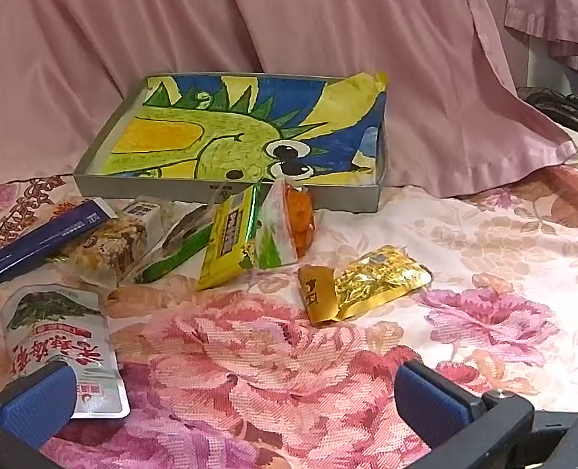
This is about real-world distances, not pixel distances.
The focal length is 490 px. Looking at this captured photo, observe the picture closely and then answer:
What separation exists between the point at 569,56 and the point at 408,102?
0.422 metres

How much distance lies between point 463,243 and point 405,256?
0.240 ft

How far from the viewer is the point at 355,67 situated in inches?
26.12

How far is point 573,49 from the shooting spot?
2.487 feet

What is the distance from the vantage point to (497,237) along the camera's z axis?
1.462 ft

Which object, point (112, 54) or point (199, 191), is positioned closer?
point (199, 191)

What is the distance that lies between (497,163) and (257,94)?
34.4 cm

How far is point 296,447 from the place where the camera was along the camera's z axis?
263 millimetres

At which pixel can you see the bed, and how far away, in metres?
(525,254), 0.420 metres

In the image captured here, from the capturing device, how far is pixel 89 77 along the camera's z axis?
685 millimetres

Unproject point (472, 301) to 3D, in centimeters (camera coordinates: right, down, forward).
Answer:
(14.9, 5.3, 37.6)

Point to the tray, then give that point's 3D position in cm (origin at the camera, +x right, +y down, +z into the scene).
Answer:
(230, 133), at (-7.6, -13.3, 63.7)

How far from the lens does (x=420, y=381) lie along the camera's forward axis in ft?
0.384

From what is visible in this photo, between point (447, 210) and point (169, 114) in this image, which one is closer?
point (447, 210)

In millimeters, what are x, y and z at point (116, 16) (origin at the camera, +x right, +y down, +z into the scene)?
(-244, -321, 638)

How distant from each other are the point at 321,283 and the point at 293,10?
0.435 meters

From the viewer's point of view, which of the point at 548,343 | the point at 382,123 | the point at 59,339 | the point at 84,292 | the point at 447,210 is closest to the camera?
the point at 59,339

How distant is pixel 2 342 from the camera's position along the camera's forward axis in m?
0.317

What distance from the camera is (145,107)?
68.7 centimetres
